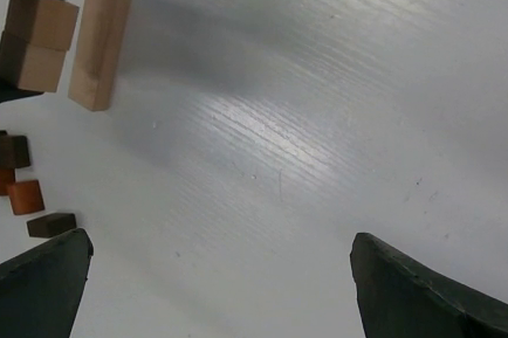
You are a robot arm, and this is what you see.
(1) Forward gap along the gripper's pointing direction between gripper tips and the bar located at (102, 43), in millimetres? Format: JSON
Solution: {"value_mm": 205}
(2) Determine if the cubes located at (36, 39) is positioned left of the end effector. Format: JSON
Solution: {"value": true}
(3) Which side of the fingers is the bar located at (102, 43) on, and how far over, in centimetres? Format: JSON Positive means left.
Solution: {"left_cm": 9.2}
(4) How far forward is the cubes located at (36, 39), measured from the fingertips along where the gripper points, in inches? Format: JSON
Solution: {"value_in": 6.5}
